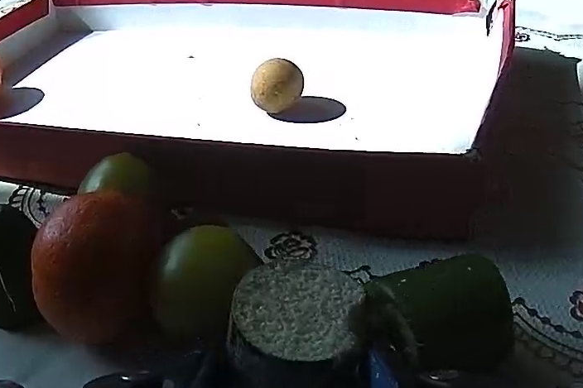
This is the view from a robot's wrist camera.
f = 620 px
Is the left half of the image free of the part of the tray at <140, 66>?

no

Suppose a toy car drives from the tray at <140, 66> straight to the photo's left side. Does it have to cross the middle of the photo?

no

